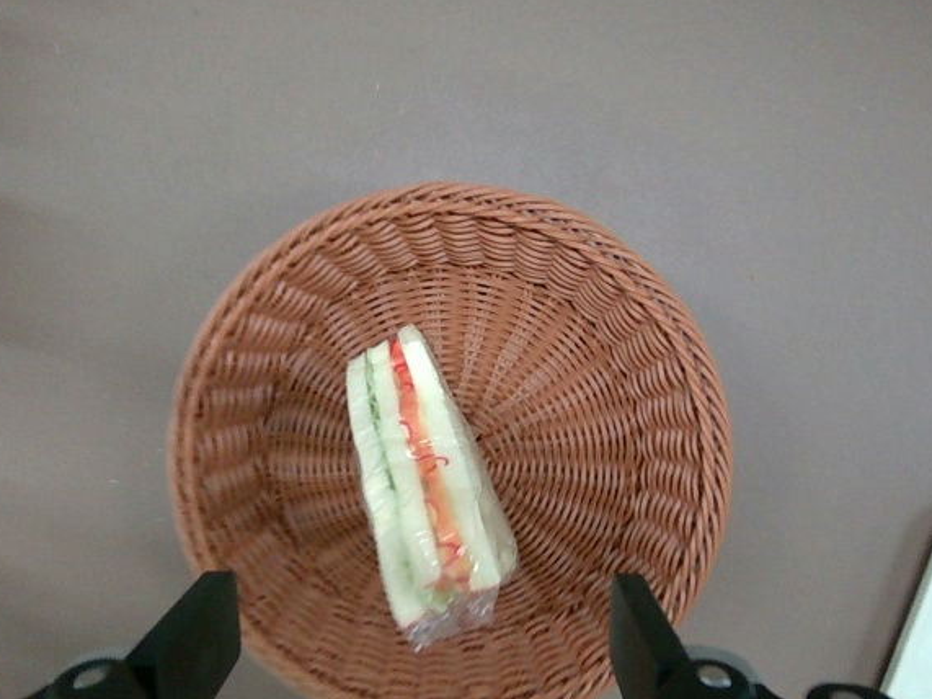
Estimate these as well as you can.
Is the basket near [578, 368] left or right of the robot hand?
Right.
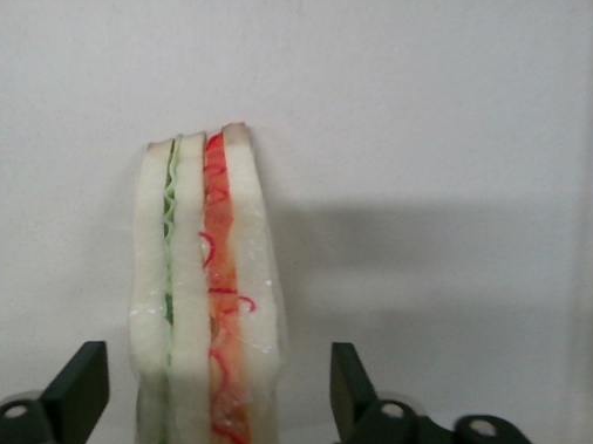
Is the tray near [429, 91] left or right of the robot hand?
Right.
